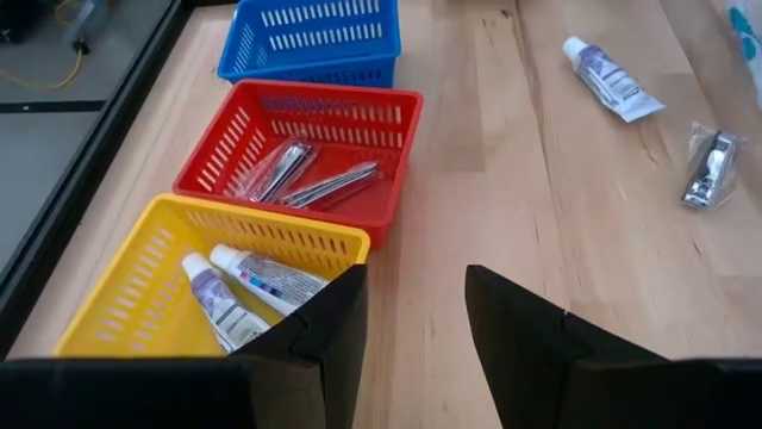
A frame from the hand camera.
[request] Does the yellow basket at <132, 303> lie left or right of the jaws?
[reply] Left
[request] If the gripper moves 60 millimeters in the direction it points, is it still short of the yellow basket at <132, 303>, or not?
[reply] Yes
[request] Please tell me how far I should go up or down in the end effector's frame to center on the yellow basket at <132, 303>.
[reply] Down: 78 millimeters
